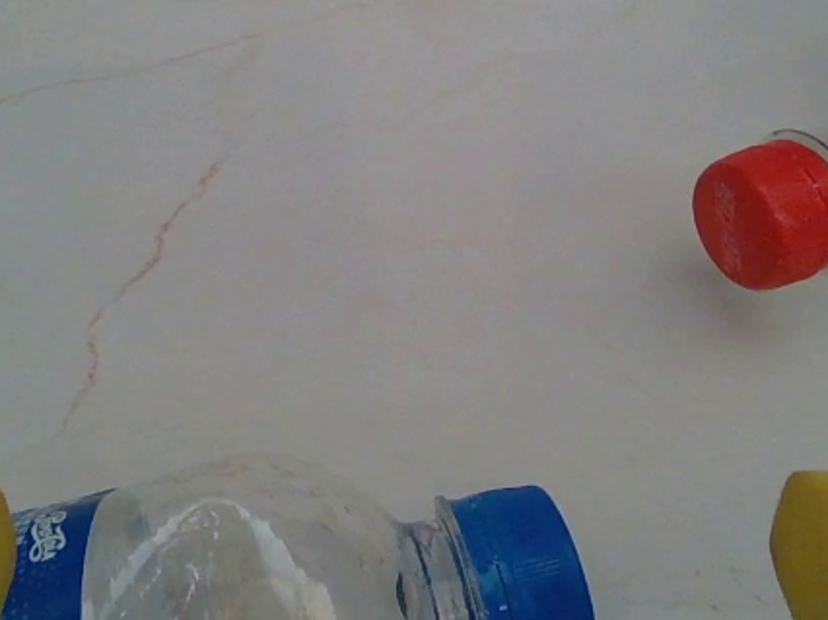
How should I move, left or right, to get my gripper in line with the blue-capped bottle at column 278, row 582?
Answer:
left
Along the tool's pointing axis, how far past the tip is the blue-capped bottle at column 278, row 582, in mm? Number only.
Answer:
6
